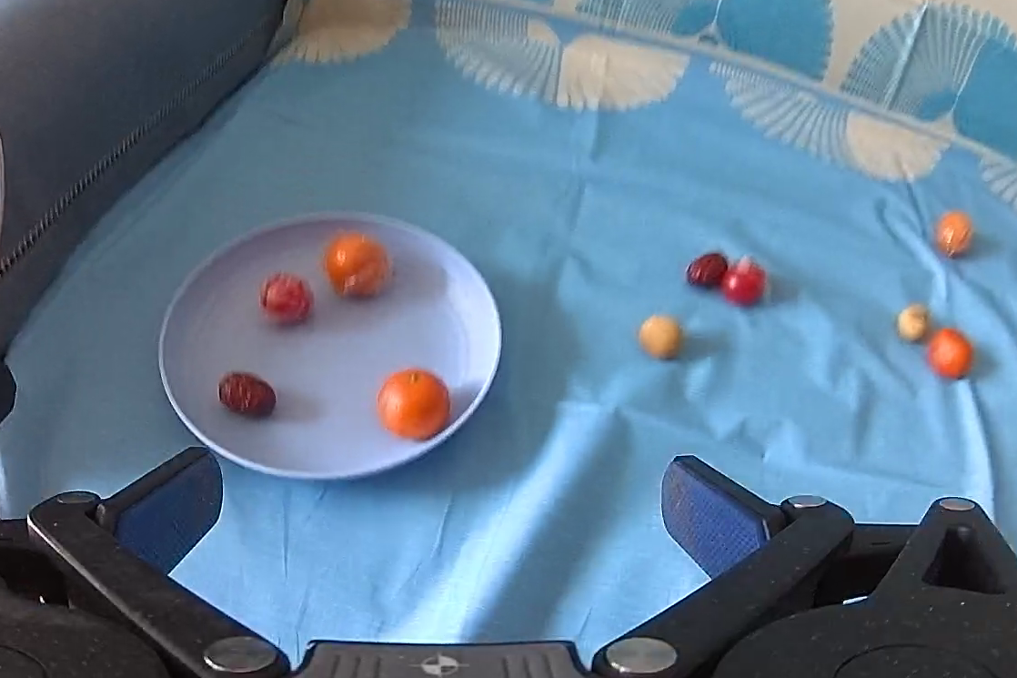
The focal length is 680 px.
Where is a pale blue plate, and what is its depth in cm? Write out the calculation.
Pixel: (436, 318)
Opposite edges: (159, 346), (500, 346)
Apparent size = 500 − 159 = 341 px
Physical size ≈ 20.1 cm
Distance from the camera = focal length × physical size ÷ apparent size = 680 × 20.1 ÷ 341 = 40.1 cm
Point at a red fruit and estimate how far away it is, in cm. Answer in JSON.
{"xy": [248, 396], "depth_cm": 36.2}
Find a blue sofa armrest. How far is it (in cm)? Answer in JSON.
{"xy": [102, 55], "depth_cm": 45.7}
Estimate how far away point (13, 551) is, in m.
0.074
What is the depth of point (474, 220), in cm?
50.4
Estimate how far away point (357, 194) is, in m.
0.515
